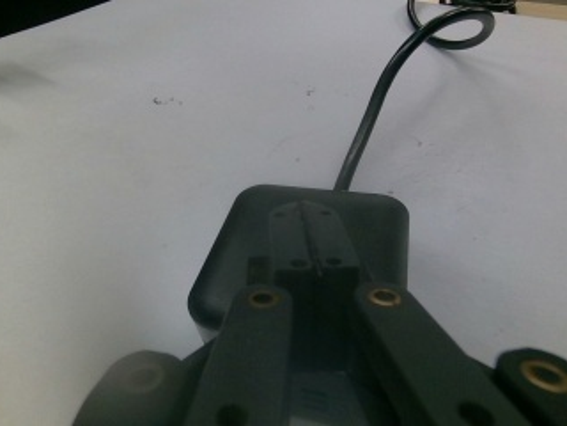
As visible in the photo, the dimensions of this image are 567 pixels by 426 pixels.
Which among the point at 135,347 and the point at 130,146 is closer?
the point at 135,347

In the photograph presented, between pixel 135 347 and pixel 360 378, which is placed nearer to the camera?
pixel 360 378

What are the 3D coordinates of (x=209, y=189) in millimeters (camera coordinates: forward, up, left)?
(233, 15, 45)

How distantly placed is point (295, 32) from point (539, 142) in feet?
0.849

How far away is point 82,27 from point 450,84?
1.529ft

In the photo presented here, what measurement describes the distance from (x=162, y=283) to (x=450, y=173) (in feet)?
0.551

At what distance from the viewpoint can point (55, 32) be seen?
0.492m

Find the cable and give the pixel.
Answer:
[369,125]

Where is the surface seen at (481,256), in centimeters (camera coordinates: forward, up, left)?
(18.0, -2.0, -9.0)

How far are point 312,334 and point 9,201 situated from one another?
0.253 m

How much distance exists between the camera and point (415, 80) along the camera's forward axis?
11.79 inches

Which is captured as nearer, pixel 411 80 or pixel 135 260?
pixel 135 260

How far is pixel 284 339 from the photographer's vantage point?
60 mm

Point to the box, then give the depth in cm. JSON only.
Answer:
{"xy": [240, 235], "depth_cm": 11.3}

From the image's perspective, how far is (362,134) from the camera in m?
0.199

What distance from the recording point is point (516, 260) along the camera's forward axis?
177mm

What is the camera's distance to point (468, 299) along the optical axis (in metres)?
0.166

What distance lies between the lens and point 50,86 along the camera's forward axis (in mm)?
372

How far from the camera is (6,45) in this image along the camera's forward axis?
47.8 cm
